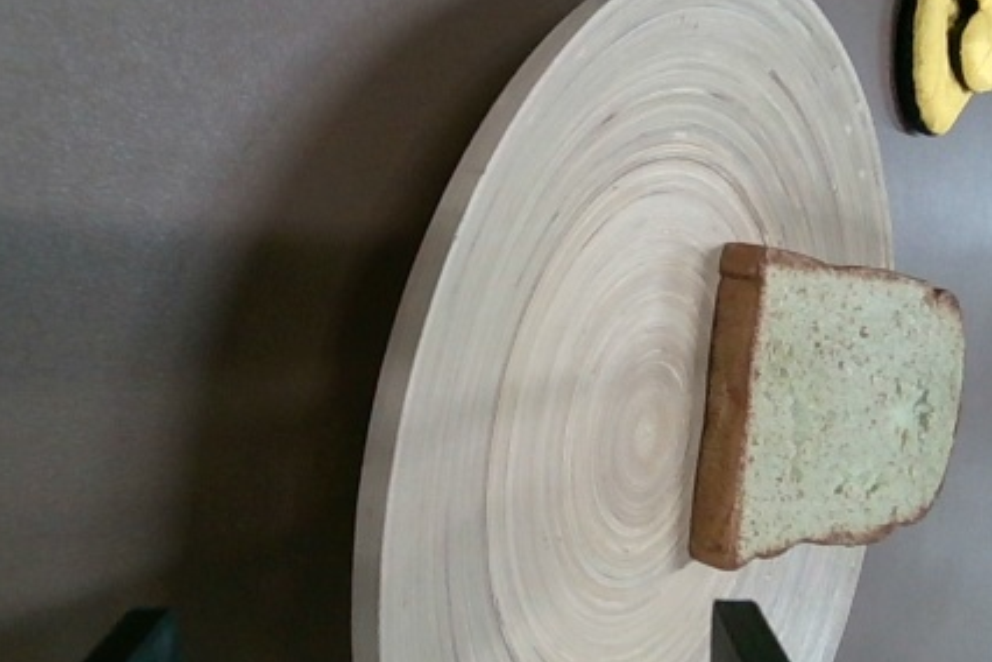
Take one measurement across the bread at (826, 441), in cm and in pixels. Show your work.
True span ≈ 10.6 cm
Edges: (816, 540), (846, 269)
Apparent span = sqrt((846 - 816)^2 + (540 - 269)^2) = 273 px
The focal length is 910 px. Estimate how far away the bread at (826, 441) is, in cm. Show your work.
Distance = focal length * true span / apparent span = 910 * 10.6 / 273 = 35.3 cm
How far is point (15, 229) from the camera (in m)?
0.157
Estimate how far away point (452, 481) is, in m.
0.215
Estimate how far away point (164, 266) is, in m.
0.179
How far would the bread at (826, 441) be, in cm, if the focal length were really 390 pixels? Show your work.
Distance = focal length * true span / apparent span = 390 * 10.6 / 273 = 15.1 cm
